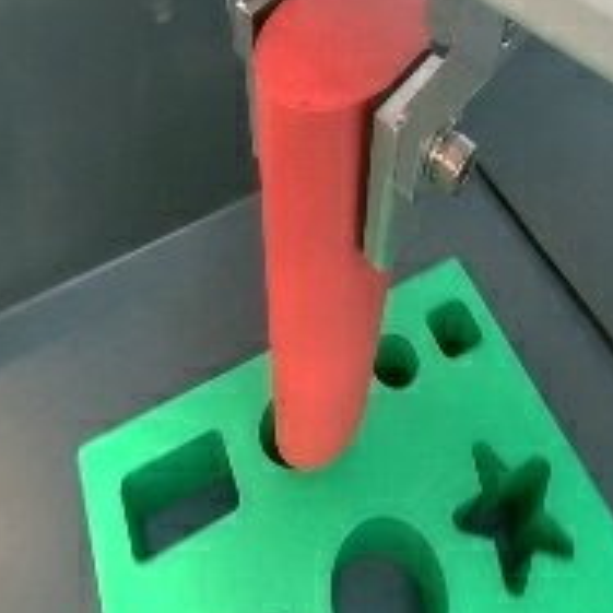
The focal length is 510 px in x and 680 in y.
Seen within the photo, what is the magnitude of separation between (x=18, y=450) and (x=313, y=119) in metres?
0.282

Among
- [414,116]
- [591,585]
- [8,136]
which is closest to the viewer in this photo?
[414,116]

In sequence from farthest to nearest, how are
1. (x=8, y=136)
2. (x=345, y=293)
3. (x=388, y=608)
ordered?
(x=8, y=136) → (x=388, y=608) → (x=345, y=293)

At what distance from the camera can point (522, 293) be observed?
1.195 ft

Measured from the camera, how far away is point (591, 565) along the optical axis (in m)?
0.237

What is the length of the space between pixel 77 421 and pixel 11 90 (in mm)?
152

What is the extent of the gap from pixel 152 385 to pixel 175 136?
129 millimetres

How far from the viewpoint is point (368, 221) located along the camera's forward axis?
0.414 ft

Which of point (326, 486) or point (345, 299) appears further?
point (326, 486)

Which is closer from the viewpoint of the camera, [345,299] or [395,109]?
[395,109]

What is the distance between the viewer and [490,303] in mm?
360

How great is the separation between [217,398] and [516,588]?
0.161m

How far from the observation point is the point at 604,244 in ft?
1.134

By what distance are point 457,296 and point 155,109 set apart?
0.214m

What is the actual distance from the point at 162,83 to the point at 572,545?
307mm

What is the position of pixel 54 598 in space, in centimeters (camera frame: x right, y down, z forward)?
(-13.4, 11.6, 27.2)

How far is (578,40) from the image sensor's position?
71mm

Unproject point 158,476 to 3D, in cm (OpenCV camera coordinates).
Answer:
(-7.7, 6.7, 26.8)

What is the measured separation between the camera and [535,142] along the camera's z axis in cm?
37.7

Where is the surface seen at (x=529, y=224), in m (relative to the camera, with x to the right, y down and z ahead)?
(0.168, -0.046, 0.383)

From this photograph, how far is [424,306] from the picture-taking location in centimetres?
29.8

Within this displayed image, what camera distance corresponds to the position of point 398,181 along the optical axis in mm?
114

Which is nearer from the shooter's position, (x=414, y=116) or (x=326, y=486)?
(x=414, y=116)
